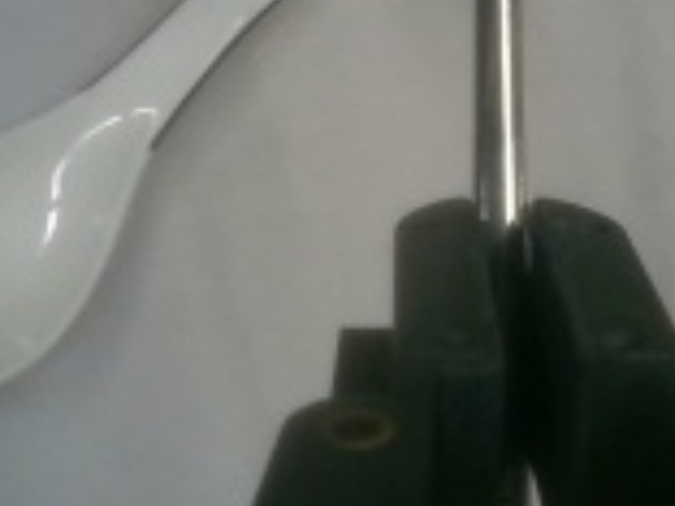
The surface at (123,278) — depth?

About 20.6 centimetres from the camera.

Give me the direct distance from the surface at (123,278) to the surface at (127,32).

Roughly 5.4 centimetres in a straight line.

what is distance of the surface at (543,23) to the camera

21.8 centimetres, roughly.

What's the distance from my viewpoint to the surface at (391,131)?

It's 21.3 centimetres away.

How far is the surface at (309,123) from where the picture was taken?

Roughly 21.1 centimetres from the viewpoint.

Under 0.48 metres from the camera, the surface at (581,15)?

Yes.

